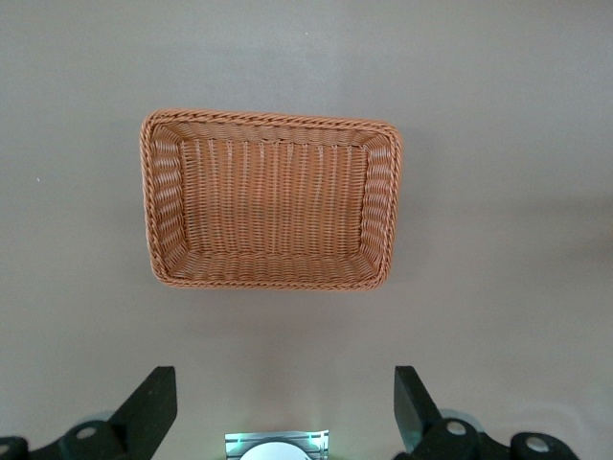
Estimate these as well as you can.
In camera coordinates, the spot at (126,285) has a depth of 587 millimetres.
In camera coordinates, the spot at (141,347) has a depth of 619 millimetres.
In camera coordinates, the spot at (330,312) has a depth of 628 millimetres.
